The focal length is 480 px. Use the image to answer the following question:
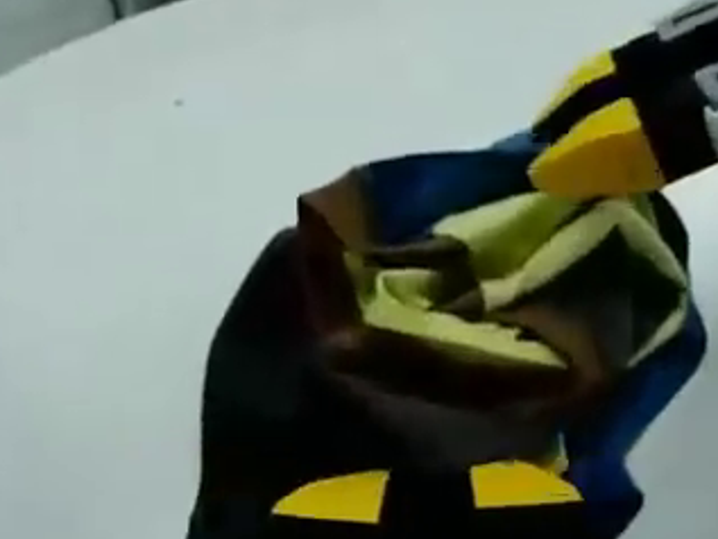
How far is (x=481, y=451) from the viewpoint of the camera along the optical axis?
0.116m

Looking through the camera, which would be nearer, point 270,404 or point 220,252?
point 270,404

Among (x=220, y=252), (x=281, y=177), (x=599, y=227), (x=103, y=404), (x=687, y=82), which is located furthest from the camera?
(x=281, y=177)

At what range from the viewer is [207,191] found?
0.297 metres

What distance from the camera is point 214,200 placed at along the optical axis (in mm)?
289

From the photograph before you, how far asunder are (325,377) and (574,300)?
85 mm

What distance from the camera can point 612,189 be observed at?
0.452 ft

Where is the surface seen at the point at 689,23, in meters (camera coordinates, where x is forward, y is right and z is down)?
(0.131, 0.121, -0.092)

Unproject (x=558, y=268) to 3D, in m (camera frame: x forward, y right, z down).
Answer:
(0.152, 0.066, 0.000)

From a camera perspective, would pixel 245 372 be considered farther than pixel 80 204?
No

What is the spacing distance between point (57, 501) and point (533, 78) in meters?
0.454

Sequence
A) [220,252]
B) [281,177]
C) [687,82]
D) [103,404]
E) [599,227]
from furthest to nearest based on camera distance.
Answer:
[281,177] → [220,252] → [103,404] → [599,227] → [687,82]

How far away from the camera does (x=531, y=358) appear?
0.130 m

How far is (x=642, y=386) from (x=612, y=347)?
0.039m

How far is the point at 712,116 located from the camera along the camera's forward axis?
0.105m

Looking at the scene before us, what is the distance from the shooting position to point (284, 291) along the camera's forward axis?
160 mm

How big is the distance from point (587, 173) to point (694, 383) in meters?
0.108

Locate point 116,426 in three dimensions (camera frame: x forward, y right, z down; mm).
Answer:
(180, -105, 67)

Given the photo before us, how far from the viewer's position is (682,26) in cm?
13.4

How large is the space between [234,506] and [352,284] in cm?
8.6

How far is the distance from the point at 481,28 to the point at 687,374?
0.478 metres

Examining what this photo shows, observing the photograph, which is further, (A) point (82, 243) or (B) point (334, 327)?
(A) point (82, 243)

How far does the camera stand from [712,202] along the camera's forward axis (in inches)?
9.67
